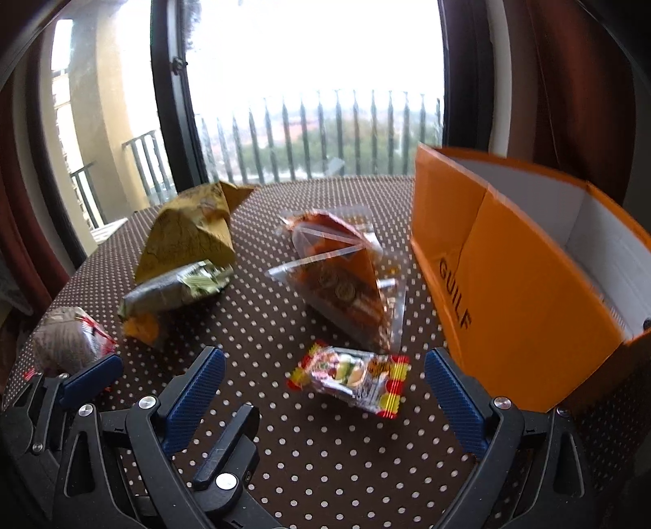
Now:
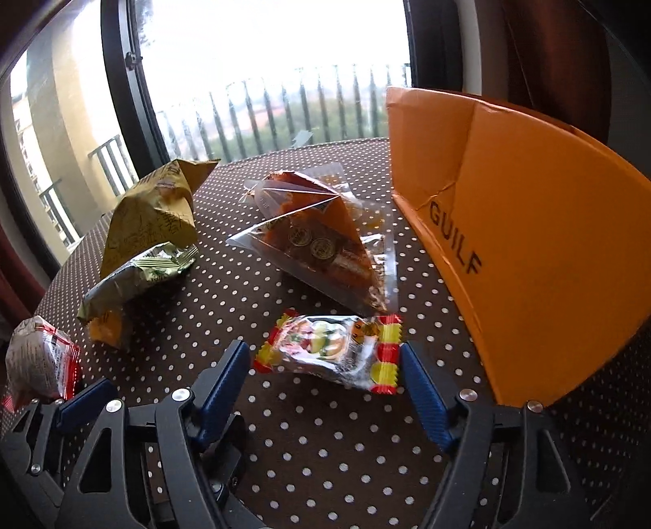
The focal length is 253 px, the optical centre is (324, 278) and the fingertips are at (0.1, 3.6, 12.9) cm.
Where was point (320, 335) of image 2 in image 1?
[343, 366]
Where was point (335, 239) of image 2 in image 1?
[356, 284]
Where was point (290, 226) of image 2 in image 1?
[321, 269]
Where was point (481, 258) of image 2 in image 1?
[471, 317]
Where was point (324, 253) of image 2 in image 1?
[345, 295]
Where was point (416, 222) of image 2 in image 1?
[427, 271]
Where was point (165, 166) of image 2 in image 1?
[208, 185]
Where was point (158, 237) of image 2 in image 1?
[197, 252]
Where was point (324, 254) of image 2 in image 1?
[345, 296]
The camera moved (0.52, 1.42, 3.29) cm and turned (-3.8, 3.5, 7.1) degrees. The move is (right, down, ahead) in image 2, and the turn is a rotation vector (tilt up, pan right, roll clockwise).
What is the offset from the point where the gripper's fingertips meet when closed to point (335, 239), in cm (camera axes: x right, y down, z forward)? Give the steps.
Same point in image 1: (356, 284)
Lens distortion: small
With the camera's turn undone = (356, 284) rotated by (3.8, -3.5, -7.1) degrees = (340, 264)
Parallax in y = 264 - 239 = 25 px
Pixels from centre = 264 - 278 = -14 px
Depth = (focal length * move down - pixels from centre * move ahead) / parallax = (253 * 1.42 - (-14) * 3.29) / 25 = (359.26 - (-46.06)) / 25 = 405.32 / 25 = 16.2 cm
Right of the camera = (x - centre x) * depth / focal length = (335 - 324) * 16.2 / 253 = 0.7 cm
Down from the camera = (y - centre y) * depth / focal length = (239 - 278) * 16.2 / 253 = -2.5 cm
Offset = (right, down, depth) - fingertips = (0.7, -2.5, 16.2) - (0.1, 3.6, 12.9) = (0.6, -6.1, 3.3) cm
Would the fingertips close on that exact spot? no
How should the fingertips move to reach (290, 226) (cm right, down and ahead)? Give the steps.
Same point in image 1: (321, 269)
Lens distortion: small
With the camera's turn undone = (321, 269) rotated by (3.8, -3.5, -7.1) degrees = (303, 254)
Parallax in y = 254 - 226 = 28 px
Pixels from centre = 254 - 278 = -24 px
Depth = (focal length * move down - pixels from centre * move ahead) / parallax = (253 * 1.42 - (-24) * 3.29) / 28 = (359.26 - (-78.96)) / 28 = 438.22 / 28 = 15.7 cm
Right of the camera = (x - centre x) * depth / focal length = (290 - 324) * 15.7 / 253 = -2.1 cm
Down from the camera = (y - centre y) * depth / focal length = (226 - 278) * 15.7 / 253 = -3.2 cm
Offset = (right, down, depth) - fingertips = (-2.1, -3.2, 15.7) - (0.1, 3.6, 12.9) = (-2.2, -6.8, 2.8) cm
Would the fingertips close on that exact spot? no
